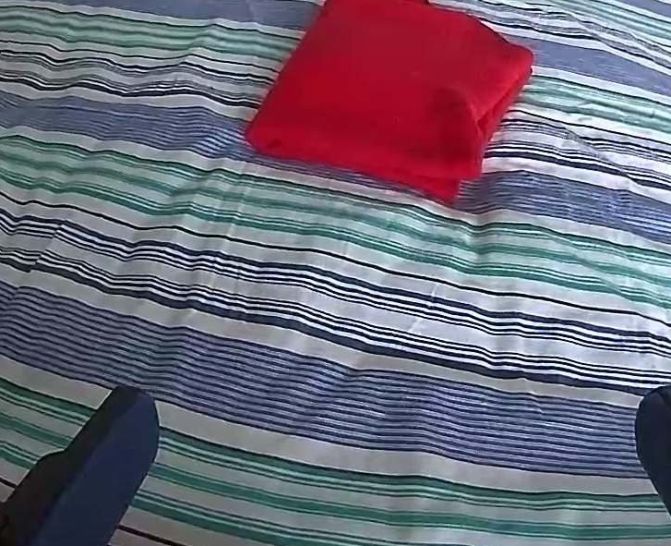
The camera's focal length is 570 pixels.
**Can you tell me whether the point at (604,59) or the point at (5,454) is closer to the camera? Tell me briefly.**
Going with the point at (5,454).

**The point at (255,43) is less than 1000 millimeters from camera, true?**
yes

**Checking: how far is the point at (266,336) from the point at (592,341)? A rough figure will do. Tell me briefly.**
Best guess: 215 millimeters.

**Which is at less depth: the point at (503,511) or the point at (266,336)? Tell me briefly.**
The point at (503,511) sits closer.

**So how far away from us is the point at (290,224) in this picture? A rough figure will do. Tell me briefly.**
401 millimeters.

